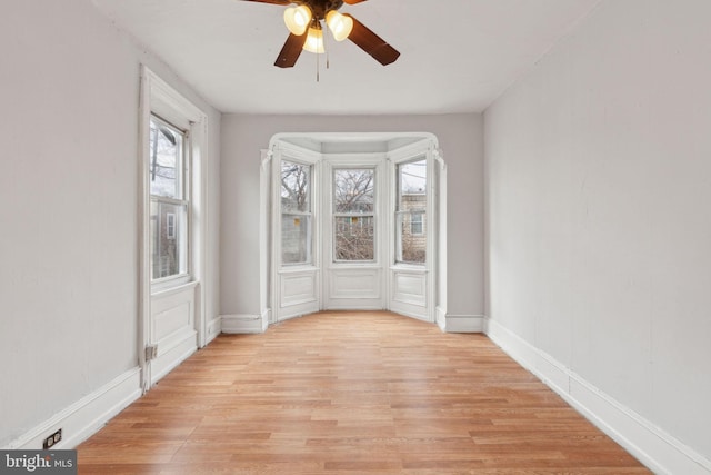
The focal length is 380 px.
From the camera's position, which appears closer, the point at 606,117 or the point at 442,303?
the point at 606,117

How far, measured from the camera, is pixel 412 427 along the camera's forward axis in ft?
7.39

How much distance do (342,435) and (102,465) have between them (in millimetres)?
1214

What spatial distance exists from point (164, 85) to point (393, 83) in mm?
1902

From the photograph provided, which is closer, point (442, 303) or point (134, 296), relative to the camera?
point (134, 296)

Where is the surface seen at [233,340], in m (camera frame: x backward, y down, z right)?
(-4.05, 1.09, -1.28)

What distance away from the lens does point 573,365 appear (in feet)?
8.35

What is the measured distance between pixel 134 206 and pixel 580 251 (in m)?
3.01

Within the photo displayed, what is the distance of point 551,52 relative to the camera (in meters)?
2.81

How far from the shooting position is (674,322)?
69.1 inches

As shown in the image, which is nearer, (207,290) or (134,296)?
(134,296)

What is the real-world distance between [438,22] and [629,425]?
8.46ft

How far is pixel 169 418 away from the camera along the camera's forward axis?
239 centimetres

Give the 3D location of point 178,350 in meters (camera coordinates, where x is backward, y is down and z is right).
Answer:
(-3.35, 0.99, -1.55)

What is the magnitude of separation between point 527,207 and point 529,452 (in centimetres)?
189

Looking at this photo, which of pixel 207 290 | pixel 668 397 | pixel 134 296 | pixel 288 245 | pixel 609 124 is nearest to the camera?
pixel 668 397

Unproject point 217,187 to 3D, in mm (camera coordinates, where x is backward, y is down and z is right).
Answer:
(-4227, -551, -1525)

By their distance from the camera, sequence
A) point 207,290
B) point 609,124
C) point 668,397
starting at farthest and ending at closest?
point 207,290
point 609,124
point 668,397

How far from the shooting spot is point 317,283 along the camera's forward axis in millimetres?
5527

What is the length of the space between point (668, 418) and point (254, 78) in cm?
358

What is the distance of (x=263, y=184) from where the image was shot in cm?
444

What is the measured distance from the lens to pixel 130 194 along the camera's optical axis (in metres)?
2.63

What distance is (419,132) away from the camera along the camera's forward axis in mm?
4336
